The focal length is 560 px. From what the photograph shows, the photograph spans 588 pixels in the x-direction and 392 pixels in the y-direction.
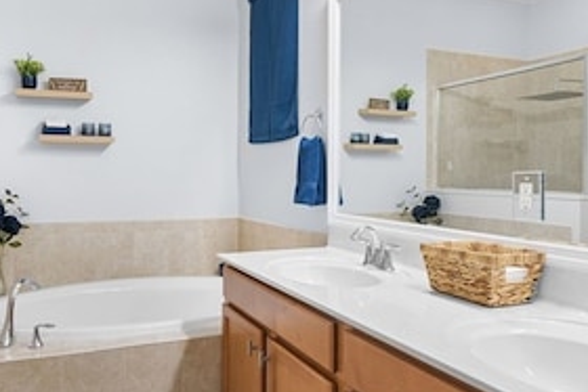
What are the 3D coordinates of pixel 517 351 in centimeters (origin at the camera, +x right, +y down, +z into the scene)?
(45, 31, 118)

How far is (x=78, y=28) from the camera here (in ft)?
9.54

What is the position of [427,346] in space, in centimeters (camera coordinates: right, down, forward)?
(24, 27, 104)

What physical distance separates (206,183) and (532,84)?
83.2 inches

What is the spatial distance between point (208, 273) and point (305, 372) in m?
1.84

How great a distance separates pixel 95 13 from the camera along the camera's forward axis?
9.66 feet

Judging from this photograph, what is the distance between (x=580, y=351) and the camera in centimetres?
113

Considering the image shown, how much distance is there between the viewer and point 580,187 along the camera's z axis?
1399 mm

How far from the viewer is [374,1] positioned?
2.03 m

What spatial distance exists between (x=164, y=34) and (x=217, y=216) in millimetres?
1110

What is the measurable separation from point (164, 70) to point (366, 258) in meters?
1.80

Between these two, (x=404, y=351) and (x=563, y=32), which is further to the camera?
(x=563, y=32)

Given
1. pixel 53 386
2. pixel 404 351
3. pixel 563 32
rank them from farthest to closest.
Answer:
1. pixel 53 386
2. pixel 563 32
3. pixel 404 351

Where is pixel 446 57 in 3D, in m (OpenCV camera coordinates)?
(0.46, -0.43, 1.74)

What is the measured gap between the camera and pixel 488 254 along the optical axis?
1.42 m

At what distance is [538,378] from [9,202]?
8.42 ft

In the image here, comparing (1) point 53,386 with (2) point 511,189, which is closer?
(2) point 511,189

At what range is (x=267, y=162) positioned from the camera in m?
2.94

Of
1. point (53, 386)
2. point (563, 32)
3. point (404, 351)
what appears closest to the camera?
point (404, 351)

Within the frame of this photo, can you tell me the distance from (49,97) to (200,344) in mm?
1576

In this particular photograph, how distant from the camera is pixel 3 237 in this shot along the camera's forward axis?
2616mm

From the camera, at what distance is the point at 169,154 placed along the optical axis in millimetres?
3169
